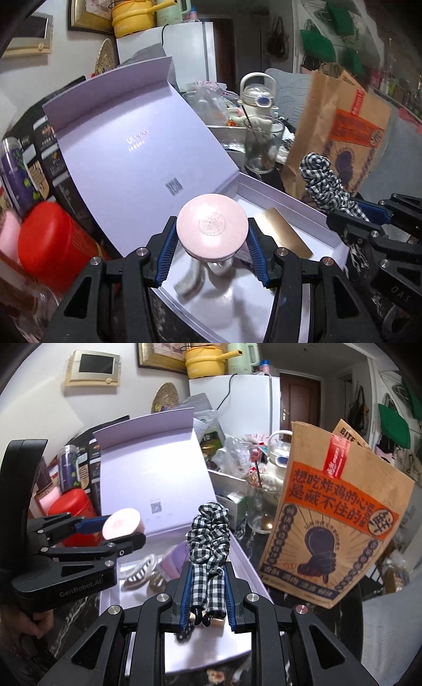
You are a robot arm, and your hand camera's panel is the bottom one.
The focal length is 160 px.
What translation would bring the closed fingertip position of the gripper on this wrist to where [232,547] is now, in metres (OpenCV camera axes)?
(0.040, 0.004, 0.134)

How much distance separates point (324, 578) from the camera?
0.552 feet

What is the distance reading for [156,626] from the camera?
0.057 metres

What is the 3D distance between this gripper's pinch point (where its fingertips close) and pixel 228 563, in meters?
0.023

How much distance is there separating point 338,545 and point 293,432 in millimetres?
131

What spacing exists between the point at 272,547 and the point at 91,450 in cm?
43.5

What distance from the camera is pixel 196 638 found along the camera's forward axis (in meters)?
0.185

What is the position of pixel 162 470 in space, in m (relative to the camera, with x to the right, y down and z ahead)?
(-0.088, -0.103, 0.297)

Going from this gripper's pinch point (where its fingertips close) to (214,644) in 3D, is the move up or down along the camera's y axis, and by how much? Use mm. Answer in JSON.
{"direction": "down", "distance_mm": 129}

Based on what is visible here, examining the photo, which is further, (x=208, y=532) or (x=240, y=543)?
(x=240, y=543)

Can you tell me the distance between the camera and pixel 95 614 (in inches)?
8.09

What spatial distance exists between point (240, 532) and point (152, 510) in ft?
0.617

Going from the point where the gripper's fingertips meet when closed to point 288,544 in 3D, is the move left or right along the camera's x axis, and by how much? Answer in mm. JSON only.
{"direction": "right", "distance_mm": 99}

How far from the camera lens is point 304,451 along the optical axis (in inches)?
4.53

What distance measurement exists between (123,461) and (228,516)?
254 mm

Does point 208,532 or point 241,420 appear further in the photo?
point 241,420

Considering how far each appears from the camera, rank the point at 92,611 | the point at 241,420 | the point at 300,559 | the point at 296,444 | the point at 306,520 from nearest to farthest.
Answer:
the point at 296,444, the point at 306,520, the point at 300,559, the point at 92,611, the point at 241,420

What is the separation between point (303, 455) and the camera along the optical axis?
4.61 inches

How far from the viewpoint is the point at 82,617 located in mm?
195

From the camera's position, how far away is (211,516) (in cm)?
13.1

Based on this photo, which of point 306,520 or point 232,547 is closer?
point 306,520

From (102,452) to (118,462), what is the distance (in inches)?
2.38

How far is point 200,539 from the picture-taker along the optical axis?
0.123 meters

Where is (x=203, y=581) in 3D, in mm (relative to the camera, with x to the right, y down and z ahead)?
(-3, 39, 104)

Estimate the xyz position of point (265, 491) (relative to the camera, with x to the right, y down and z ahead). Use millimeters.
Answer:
(129, -71, 343)

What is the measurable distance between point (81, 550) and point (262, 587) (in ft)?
0.653

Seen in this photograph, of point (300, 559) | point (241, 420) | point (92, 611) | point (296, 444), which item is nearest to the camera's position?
point (296, 444)
